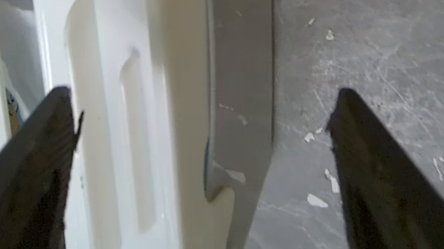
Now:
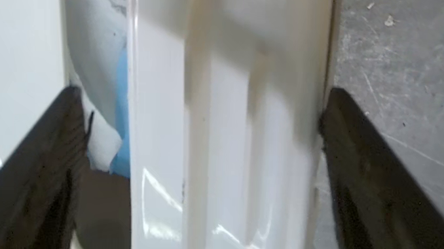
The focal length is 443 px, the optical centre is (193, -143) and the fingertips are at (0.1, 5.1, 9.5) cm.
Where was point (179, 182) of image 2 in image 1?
[78, 176]
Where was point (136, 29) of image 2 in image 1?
[45, 44]
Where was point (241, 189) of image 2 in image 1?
[130, 182]
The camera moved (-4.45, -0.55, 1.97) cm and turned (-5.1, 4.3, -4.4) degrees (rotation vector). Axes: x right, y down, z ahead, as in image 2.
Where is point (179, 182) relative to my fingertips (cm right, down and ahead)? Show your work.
In image 1: (78, 176)
Lens distortion: small
With the camera's turn undone = (78, 176) rotated by (5.1, -4.3, 4.4) degrees = (27, 116)
Shift in x = 27 - 179 = -152 px
Pixels from centre = 27 - 193 = -166 px
Depth = (focal length * move right - pixels from centre * move ahead) / shift = (443 * (-4.45) - (-166) * 1.97) / (-152) = (-1971.35 - (-327.02)) / (-152) = -1644.33 / (-152) = 10.8 cm
Right of the camera ~ -0.4 cm
Down from the camera ~ 7.4 cm
Offset = (right, down, depth) - fingertips = (-0.4, 7.4, 10.8) - (0.1, 5.1, 9.5) = (-0.5, 2.3, 1.3) cm
Would the fingertips close on that exact spot? no
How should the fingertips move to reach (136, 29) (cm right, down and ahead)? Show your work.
In image 1: (45, 44)
Lens distortion: small
With the camera's turn undone = (45, 44) rotated by (5.1, -4.3, 4.4) degrees = (0, -9)
Shift in x = 0 - 136 = -136 px
Pixels from centre = 0 - 193 = -193 px
Depth = (focal length * move right - pixels from centre * move ahead) / shift = (443 * (-4.45) - (-193) * 1.97) / (-136) = (-1971.35 - (-380.21)) / (-136) = -1591.14 / (-136) = 11.7 cm
Right of the camera ~ -1.5 cm
Down from the camera ~ 4.2 cm
Offset = (right, down, depth) - fingertips = (-1.5, 4.2, 11.7) - (0.1, 5.1, 9.5) = (-1.6, -0.9, 2.2) cm
Would the fingertips close on that exact spot? no
